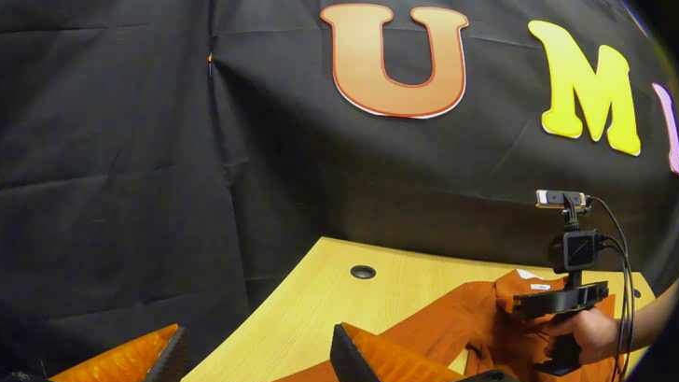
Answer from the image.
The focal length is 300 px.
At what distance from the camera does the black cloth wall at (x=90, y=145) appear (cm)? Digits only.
40.5
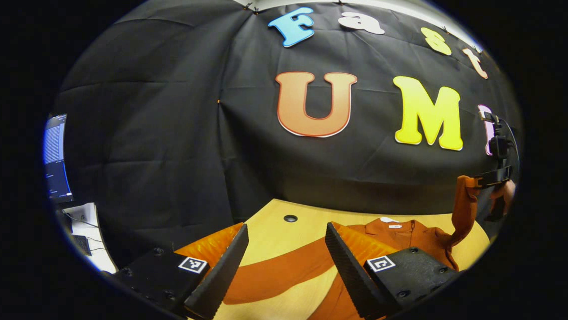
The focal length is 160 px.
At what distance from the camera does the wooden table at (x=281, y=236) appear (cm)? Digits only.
43.3
